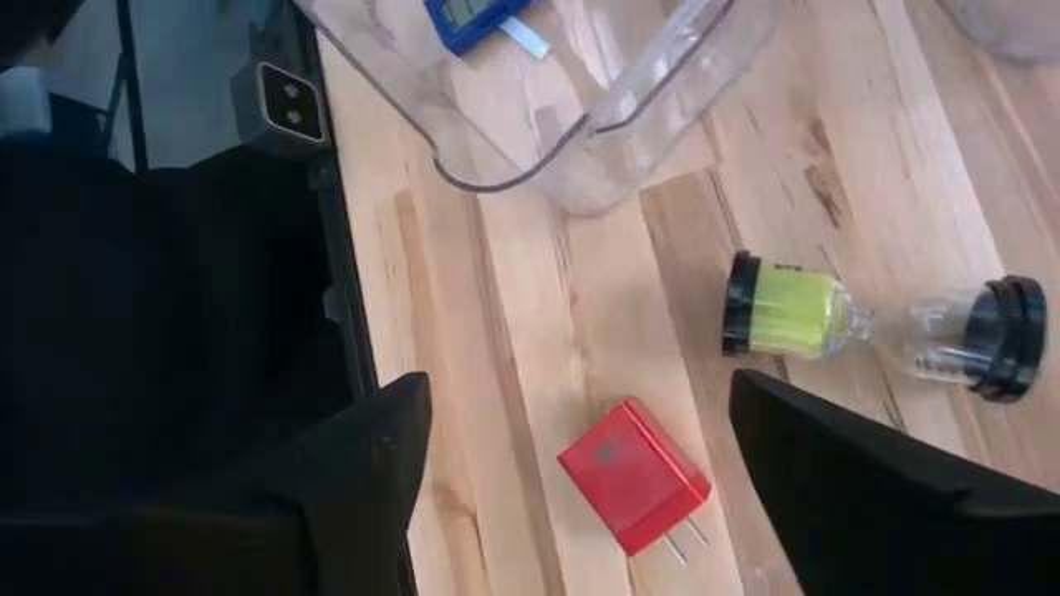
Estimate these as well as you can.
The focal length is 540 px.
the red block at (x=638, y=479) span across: 4.5 centimetres
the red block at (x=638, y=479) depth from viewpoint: 23.3 centimetres
